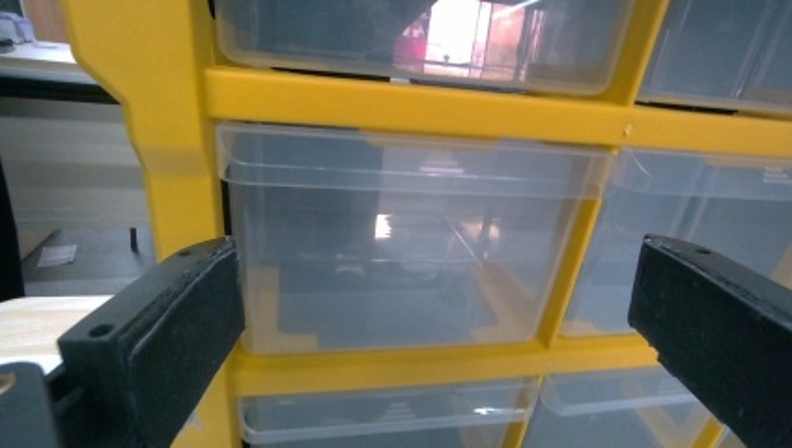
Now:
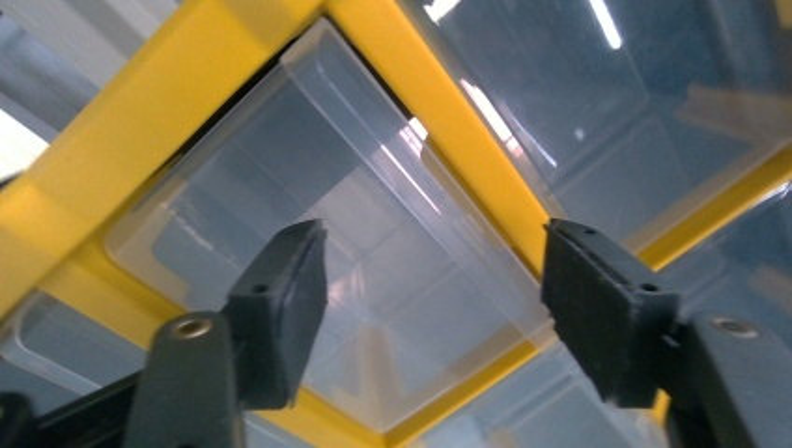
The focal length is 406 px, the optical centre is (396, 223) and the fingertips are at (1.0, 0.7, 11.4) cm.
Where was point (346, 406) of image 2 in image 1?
[490, 337]
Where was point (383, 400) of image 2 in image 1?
[520, 312]
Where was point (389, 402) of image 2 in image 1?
[525, 310]
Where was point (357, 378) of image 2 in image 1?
[492, 308]
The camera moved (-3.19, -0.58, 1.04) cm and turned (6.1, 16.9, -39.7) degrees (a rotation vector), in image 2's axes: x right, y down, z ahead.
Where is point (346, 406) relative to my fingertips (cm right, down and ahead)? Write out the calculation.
In image 1: (490, 337)
Lens distortion: small
Without the rotation = (490, 337) rotated by (-6.1, -16.9, 39.7) degrees = (266, 378)
Parallax in x = 266 - 346 = -80 px
Pixels from centre = 266 - 396 = -130 px
Depth = (focal length * move right - pixels from centre * move ahead) / parallax = (406 * (-3.19) - (-130) * 1.04) / (-80) = (-1295.14 - (-135.2)) / (-80) = -1159.94 / (-80) = 14.5 cm
Right of the camera = (x - centre x) * depth / focal length = (346 - 396) * 14.5 / 406 = -1.8 cm
Down from the camera = (y - centre y) * depth / focal length = (406 - 223) * 14.5 / 406 = 6.5 cm
From the fingertips = (right, down, depth) - fingertips = (-1.8, 6.5, 14.5) - (1.0, 0.7, 11.4) = (-2.8, 5.8, 3.1) cm
Between the fingers? no
